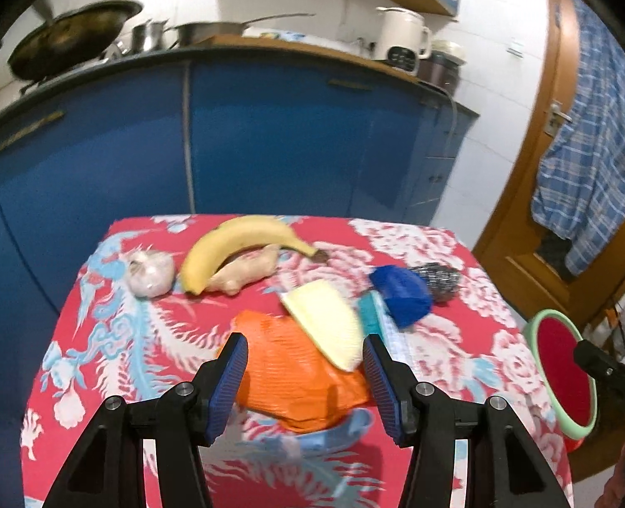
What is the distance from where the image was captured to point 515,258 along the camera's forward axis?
3.270 feet

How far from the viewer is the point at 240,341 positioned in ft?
0.346

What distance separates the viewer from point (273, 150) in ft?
1.658

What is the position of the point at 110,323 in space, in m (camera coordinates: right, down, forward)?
(-0.195, 0.064, 0.186)

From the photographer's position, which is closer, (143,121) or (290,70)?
(143,121)

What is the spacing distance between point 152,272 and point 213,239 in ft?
0.237

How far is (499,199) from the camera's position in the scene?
992 mm

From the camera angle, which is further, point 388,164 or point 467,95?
point 467,95

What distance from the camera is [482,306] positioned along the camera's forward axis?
277 millimetres

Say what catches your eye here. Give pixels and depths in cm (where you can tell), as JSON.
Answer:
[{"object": "banana", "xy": [238, 241], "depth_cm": 27.0}, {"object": "wrapped garlic bulb", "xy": [150, 272], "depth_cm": 20.6}, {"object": "ginger root", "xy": [246, 270], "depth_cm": 24.5}, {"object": "cream sheet", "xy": [326, 320], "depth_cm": 21.0}, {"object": "bin", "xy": [563, 374]}, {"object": "orange plastic bag", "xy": [296, 374], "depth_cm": 16.5}]

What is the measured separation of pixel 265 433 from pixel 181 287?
0.164 metres

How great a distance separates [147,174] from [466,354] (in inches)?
20.82

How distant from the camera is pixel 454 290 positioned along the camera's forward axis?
0.251 meters

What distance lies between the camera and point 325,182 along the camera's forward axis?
25.93 inches

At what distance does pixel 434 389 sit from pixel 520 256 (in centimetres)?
133.9

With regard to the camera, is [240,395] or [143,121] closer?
[240,395]

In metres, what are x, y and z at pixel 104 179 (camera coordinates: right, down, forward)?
(-0.343, -0.133, 0.311)

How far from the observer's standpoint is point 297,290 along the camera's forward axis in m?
0.230
